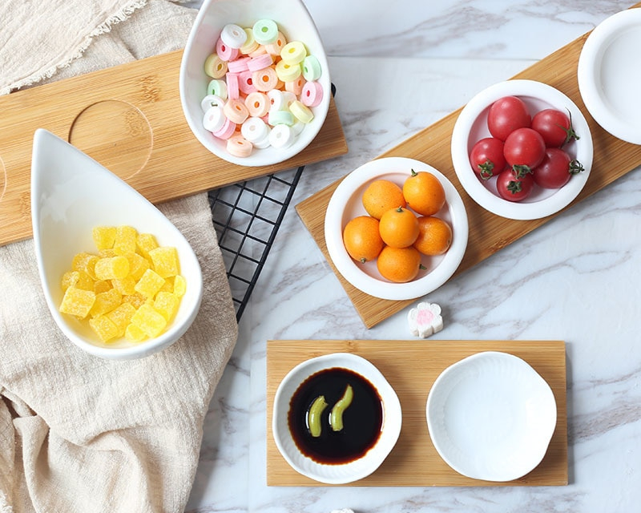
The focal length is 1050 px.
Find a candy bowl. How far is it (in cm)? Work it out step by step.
Location: (73, 235)
Endpoints: (34, 135), (161, 349)
Apparent span = sqrt((161 - 34)^2 + (349 - 135)^2) = 249 px
Physical span ≈ 14.2 cm
Distance from the camera = focal length * physical span / apparent span = 1050 * 14.2 / 249 = 59.9 cm
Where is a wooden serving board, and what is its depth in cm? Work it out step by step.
Location: (413, 402)
Endpoints: (267, 400), (565, 412)
Apparent span = sqrt((565 - 267)^2 + (412 - 400)^2) = 298 px
Physical span ≈ 18.5 cm
Distance from the camera = focal length * physical span / apparent span = 1050 * 18.5 / 298 = 65.2 cm
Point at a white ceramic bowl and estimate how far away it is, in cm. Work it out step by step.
Location: (71, 235)
Endpoints: (36, 131), (163, 347)
Apparent span = sqrt((163 - 36)^2 + (347 - 131)^2) = 251 px
Physical span ≈ 14.3 cm
Distance from the camera = focal length * physical span / apparent span = 1050 * 14.3 / 251 = 59.8 cm
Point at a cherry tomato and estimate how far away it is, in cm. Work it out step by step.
Location: (555, 169)
Endpoints: (534, 181), (574, 159)
Apparent span = sqrt((574 - 534)^2 + (181 - 159)^2) = 46 px
Physical span ≈ 2.7 cm
Distance from the camera = focal length * physical span / apparent span = 1050 * 2.7 / 46 = 61.6 cm
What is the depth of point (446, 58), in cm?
67.5
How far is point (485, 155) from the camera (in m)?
0.622
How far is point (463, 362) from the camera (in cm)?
63.4
